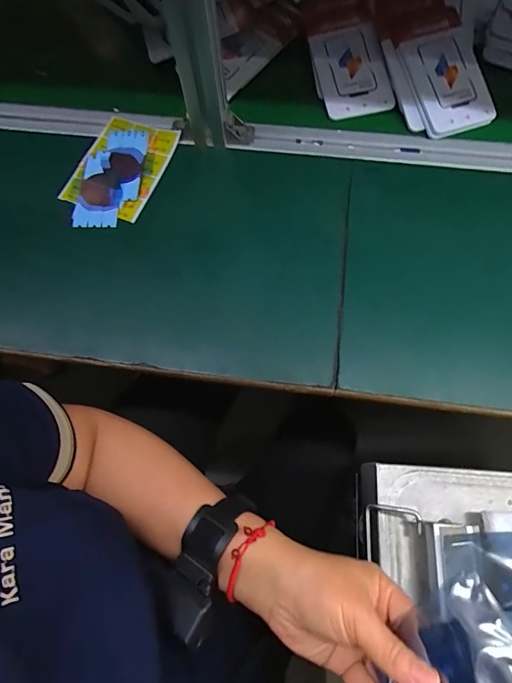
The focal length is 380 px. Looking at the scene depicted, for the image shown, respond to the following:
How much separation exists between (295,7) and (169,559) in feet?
2.252

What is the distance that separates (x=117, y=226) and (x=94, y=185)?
0.064 metres

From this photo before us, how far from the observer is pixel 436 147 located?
47.1 cm

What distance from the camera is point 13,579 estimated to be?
0.200 metres

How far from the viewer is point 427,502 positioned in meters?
0.370

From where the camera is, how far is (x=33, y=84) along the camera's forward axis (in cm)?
49.2

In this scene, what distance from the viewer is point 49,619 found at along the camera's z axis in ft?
0.666

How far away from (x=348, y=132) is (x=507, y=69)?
254 mm

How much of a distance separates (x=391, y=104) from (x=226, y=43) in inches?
9.09

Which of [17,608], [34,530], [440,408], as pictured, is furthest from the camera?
[440,408]

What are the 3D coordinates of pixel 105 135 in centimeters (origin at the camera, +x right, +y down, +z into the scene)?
(-18.8, -25.6, 47.5)

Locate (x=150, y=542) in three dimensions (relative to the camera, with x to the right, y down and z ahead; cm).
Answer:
(-8.5, 16.3, 31.0)

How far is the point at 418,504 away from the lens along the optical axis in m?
0.370

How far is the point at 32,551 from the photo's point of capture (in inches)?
8.50

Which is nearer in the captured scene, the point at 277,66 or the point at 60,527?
the point at 60,527

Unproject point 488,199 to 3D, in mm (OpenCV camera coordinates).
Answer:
(279, -170, 457)

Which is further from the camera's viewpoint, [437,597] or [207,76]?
[207,76]

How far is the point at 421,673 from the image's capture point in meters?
0.227

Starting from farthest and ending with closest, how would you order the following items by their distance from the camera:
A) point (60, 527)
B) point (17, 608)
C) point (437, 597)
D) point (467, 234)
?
point (467, 234), point (437, 597), point (60, 527), point (17, 608)

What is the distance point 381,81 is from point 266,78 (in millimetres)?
149

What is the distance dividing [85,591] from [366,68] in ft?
2.005

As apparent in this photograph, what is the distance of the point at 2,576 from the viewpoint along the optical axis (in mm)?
197

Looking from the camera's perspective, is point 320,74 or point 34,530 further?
point 320,74
